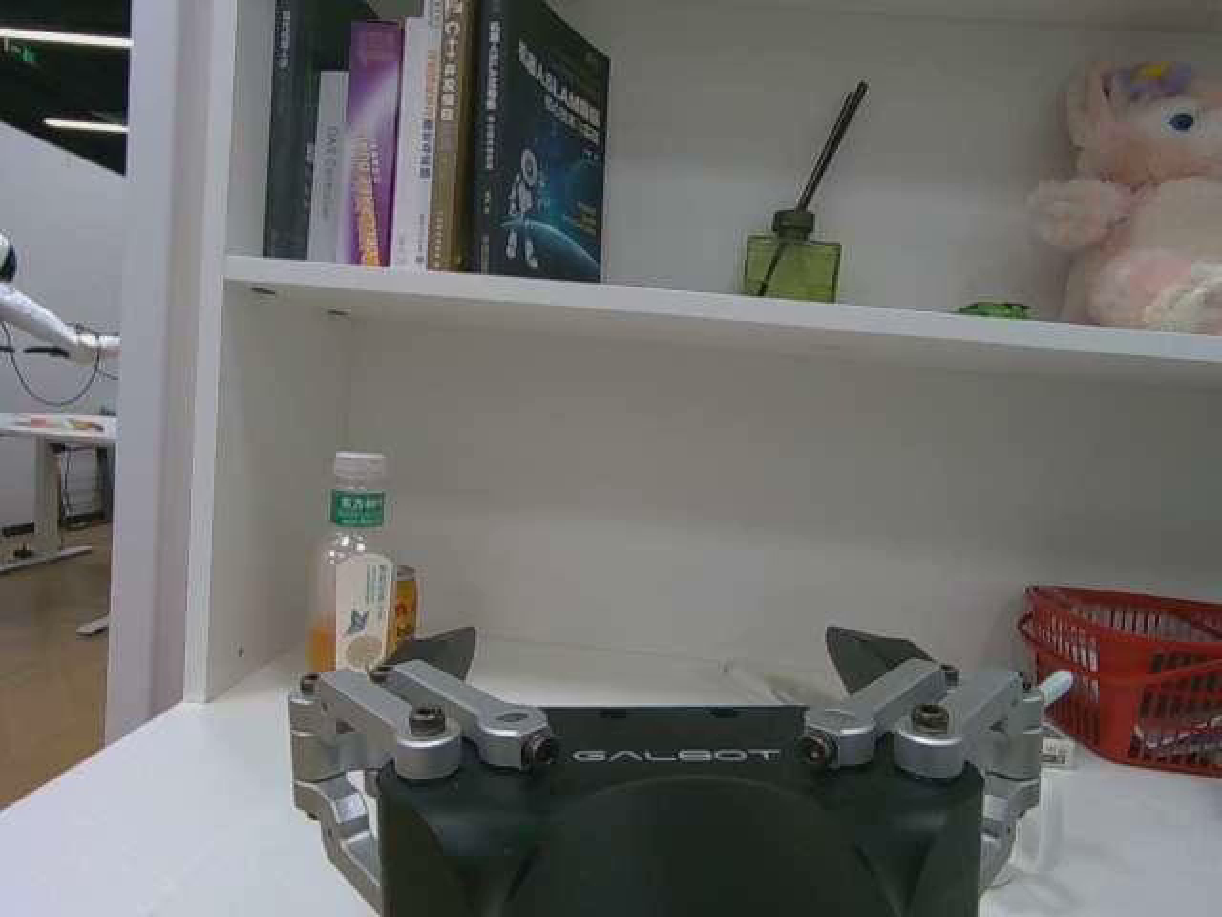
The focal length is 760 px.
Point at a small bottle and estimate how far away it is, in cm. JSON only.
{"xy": [804, 272], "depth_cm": 71.1}
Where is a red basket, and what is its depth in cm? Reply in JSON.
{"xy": [1142, 654], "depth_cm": 58.5}
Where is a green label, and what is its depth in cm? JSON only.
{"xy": [367, 507], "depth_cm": 58.0}
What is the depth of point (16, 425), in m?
2.66
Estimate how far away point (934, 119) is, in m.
0.73
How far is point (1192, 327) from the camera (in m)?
0.54
